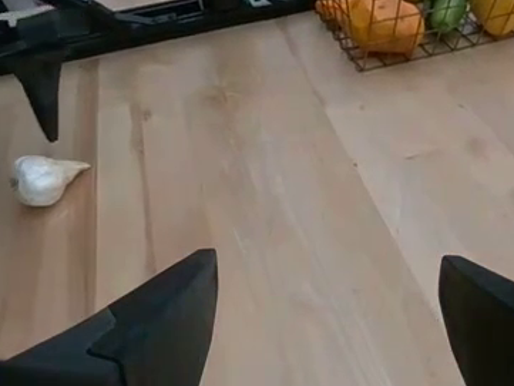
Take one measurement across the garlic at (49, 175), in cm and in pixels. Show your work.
True span ≈ 4.2 cm
Edges: (45, 205), (52, 158)
Apparent span = √((52 − 45)² + (205 − 158)²) = 48 px
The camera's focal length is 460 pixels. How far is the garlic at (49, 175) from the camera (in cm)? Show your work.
Distance = focal length × true span ÷ apparent span = 460 × 4.2 ÷ 48 = 40.2 cm
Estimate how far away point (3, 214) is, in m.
0.42
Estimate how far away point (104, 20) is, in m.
0.58
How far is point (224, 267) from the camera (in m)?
0.36
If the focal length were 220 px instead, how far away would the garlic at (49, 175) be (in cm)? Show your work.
Distance = focal length × true span ÷ apparent span = 220 × 4.2 ÷ 48 = 19.2 cm
